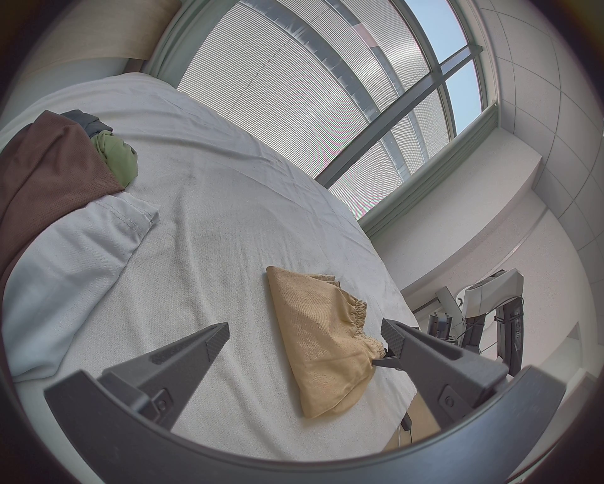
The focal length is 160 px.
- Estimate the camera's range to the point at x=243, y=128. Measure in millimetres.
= 967
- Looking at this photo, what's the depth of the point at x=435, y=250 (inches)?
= 61.1
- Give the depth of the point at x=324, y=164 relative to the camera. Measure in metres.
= 1.388
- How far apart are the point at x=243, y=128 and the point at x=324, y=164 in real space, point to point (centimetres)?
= 75.2
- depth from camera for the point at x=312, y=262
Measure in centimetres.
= 43.4
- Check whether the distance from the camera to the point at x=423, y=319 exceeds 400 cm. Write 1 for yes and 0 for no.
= 0
